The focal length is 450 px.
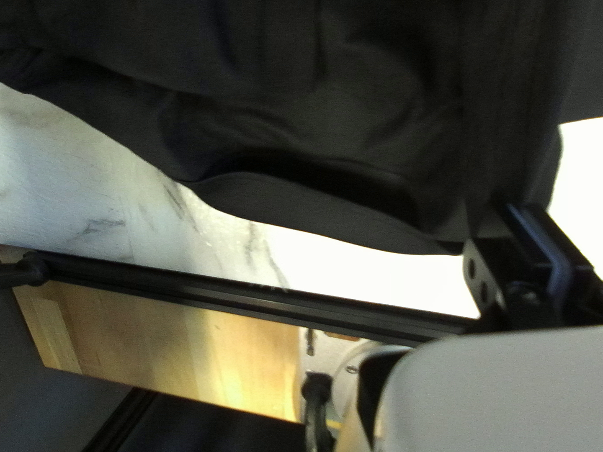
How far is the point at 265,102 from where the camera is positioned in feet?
0.791

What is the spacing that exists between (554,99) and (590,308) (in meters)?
0.070

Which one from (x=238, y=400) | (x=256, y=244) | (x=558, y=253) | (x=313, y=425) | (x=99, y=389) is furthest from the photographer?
(x=99, y=389)

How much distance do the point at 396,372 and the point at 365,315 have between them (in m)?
0.250

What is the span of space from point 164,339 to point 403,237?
26.0 centimetres

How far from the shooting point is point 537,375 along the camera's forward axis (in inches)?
2.66

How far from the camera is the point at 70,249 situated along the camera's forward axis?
1.249 feet

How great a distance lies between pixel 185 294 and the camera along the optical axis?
1.168 ft

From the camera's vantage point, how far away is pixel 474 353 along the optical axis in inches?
2.84

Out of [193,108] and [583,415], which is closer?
[583,415]

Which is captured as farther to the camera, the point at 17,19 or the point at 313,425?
the point at 313,425

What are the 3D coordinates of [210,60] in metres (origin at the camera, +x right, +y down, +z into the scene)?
(-0.045, -0.082, 0.228)

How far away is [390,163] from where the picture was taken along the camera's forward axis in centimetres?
24.1

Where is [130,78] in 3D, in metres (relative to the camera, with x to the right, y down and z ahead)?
(-0.094, -0.082, 0.257)

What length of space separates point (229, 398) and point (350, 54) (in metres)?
0.342

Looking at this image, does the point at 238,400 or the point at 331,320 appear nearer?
the point at 331,320

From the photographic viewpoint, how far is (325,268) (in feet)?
1.046

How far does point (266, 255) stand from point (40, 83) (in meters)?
0.172

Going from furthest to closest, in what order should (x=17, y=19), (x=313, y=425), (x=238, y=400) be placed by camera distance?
1. (x=238, y=400)
2. (x=313, y=425)
3. (x=17, y=19)

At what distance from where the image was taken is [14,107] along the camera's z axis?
1.071 feet

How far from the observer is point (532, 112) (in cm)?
14.4

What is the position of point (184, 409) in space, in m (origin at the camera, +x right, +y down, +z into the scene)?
(-0.183, 0.288, 0.711)

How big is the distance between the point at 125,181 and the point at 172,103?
0.311 feet
